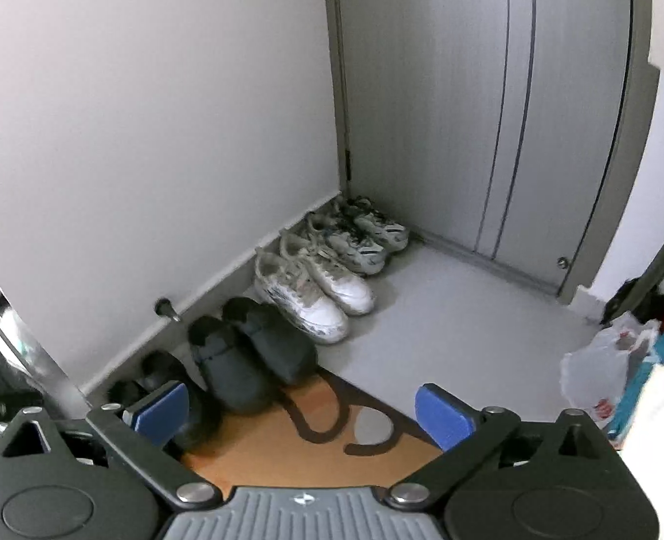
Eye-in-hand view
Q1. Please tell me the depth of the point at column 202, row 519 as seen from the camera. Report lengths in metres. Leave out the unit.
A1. 0.045

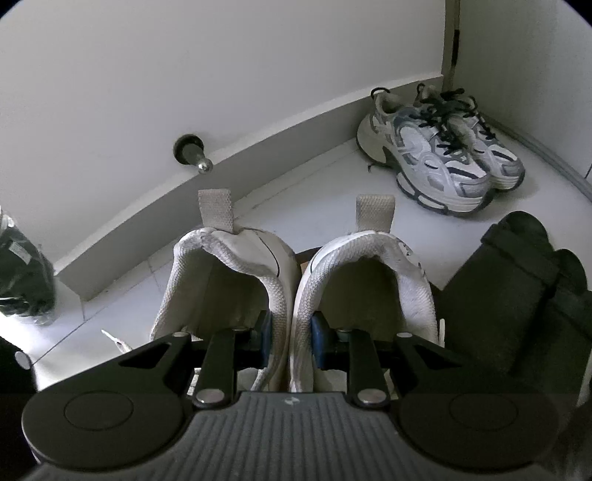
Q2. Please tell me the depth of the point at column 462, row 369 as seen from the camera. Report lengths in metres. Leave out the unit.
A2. 0.060

